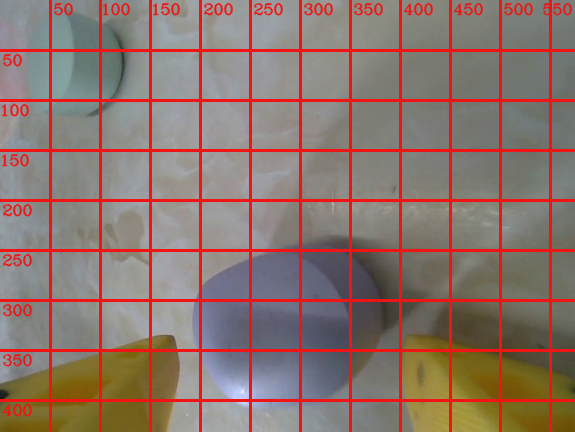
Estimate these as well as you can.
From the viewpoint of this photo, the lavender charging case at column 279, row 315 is eight centimetres away.
